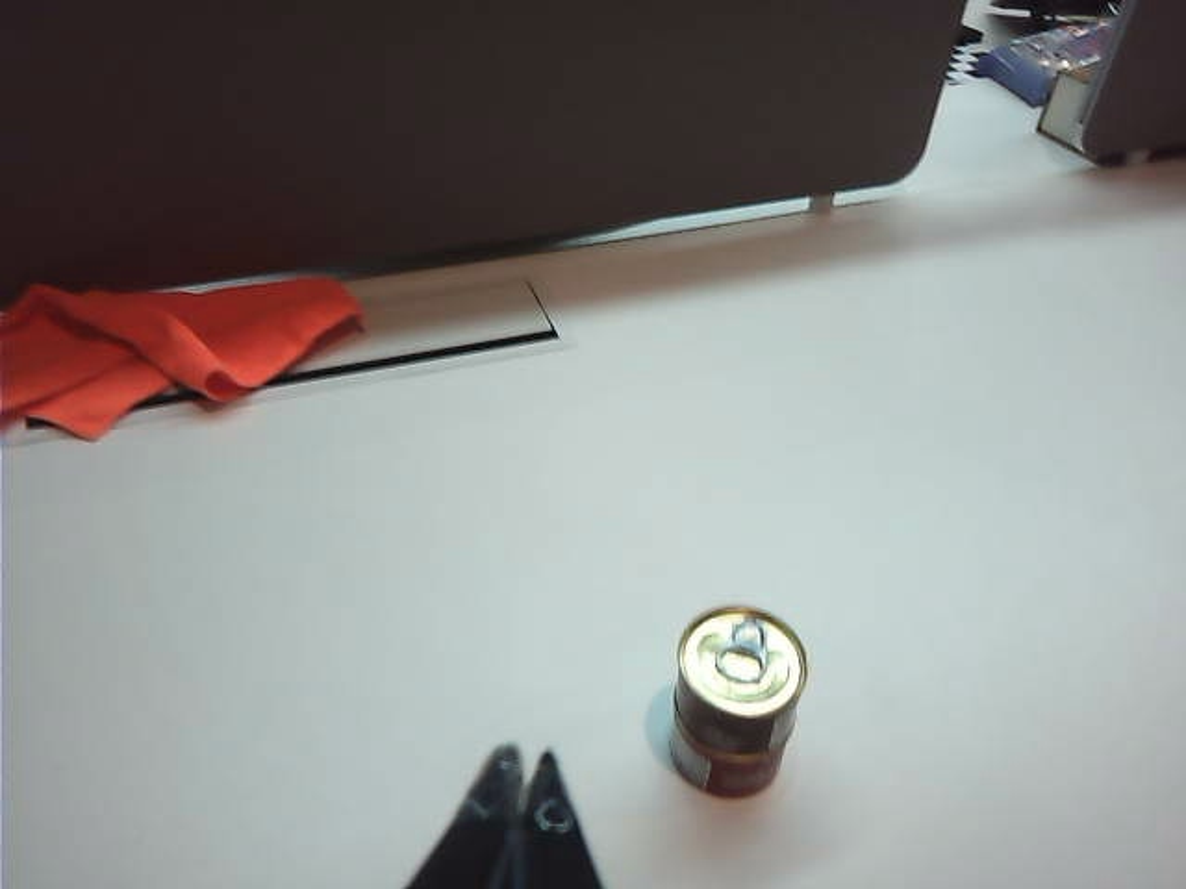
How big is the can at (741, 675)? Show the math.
Real span ≈ 8.5 cm
Edge pixels: (733, 796), (746, 606)
Span in the image = √((746 - 733)² + (796 - 606)²) = 190 px
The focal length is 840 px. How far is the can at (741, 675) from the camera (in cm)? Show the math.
Distance from the camera = focal length × real span / span in the image = 840 × 8.5 / 190 = 37.6 cm
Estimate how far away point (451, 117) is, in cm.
64.3
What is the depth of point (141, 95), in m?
0.57
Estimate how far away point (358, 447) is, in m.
0.56
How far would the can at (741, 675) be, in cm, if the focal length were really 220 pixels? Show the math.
Distance from the camera = focal length × real span / span in the image = 220 × 8.5 / 190 = 9.8 cm
